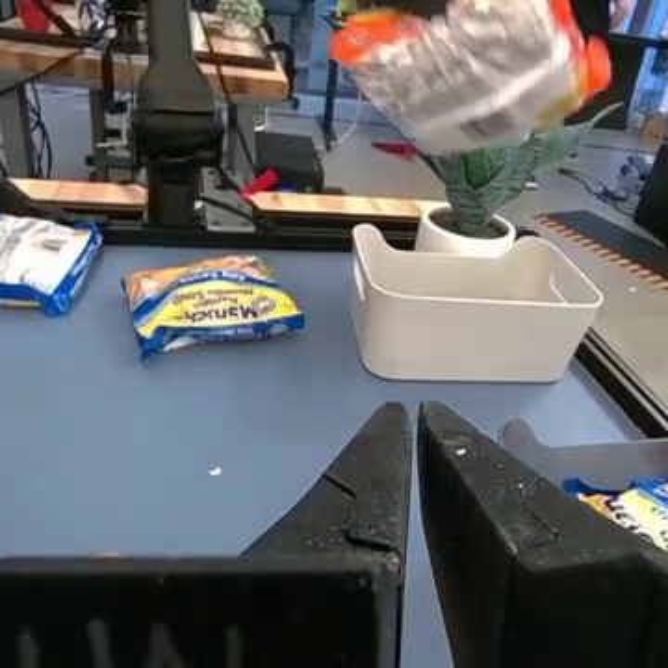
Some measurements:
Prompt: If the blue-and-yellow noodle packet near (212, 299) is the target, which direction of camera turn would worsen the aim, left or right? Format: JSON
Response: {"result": "right"}

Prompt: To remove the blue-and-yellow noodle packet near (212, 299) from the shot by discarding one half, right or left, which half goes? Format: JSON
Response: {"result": "left"}

